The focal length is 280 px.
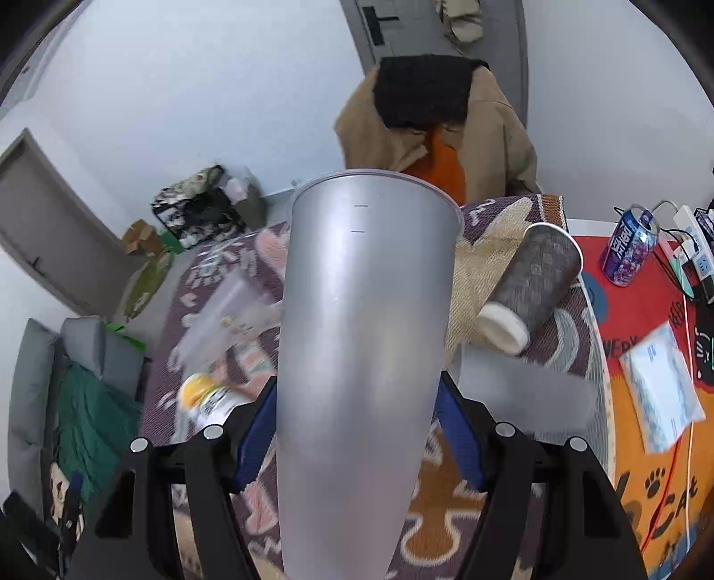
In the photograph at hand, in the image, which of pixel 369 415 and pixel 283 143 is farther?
pixel 283 143

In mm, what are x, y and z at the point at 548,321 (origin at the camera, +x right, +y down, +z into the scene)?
(231, 19, 272)

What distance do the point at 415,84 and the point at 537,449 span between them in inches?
31.47

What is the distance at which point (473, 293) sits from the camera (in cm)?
31.3

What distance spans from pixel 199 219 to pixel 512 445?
2070 millimetres

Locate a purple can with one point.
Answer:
(629, 245)

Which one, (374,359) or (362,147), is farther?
(362,147)

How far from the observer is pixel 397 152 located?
2.446 feet

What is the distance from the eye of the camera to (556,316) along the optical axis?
0.270 m

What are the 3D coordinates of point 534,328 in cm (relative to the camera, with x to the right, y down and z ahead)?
(17.5, 2.2, 22.9)

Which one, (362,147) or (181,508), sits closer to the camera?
(181,508)

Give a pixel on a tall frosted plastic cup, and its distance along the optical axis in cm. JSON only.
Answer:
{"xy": [357, 348], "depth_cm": 8.6}

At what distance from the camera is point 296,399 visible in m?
0.091

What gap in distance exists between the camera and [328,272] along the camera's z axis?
0.299ft

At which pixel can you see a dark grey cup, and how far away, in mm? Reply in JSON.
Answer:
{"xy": [531, 285], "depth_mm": 237}

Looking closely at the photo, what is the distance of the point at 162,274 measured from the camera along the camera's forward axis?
187.8cm

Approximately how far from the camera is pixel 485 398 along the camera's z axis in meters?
0.190

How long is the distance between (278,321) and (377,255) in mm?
311

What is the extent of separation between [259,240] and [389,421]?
0.403 meters

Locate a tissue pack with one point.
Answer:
(665, 379)

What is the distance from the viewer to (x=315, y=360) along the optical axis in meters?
0.089
